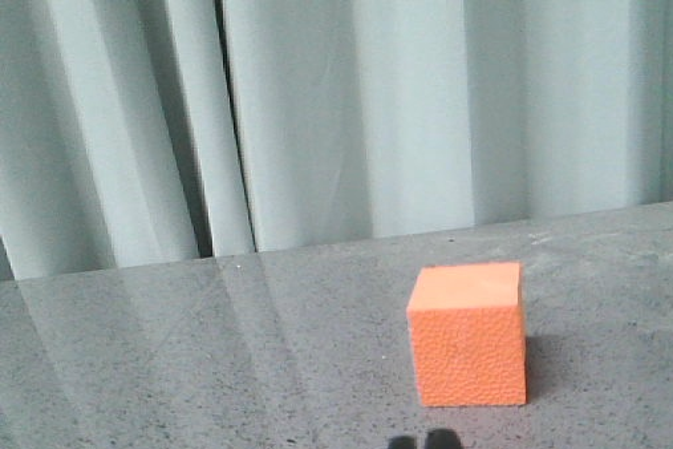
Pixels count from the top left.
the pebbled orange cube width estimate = 5.9cm.
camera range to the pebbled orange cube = 33.6cm.
